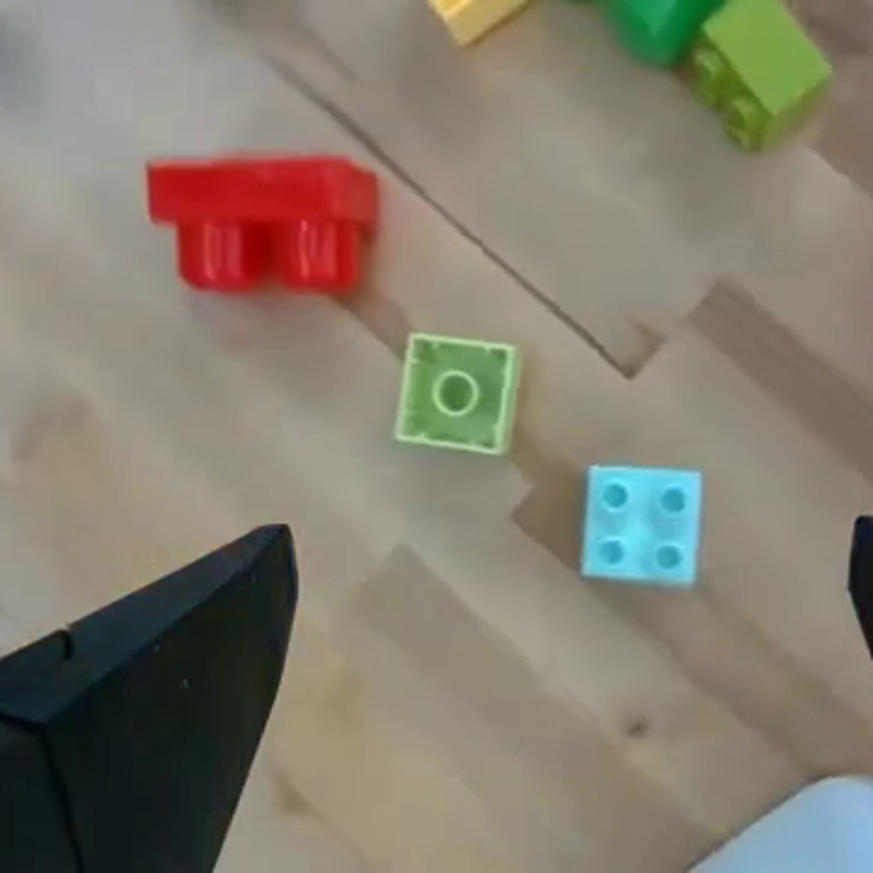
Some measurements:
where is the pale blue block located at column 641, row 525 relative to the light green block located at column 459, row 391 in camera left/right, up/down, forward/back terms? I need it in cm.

Right by 5.2 cm, down by 3.8 cm, back by 1.0 cm.

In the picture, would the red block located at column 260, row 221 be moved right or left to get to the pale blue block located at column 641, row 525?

Right.

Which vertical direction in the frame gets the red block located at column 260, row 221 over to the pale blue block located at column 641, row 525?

Down.

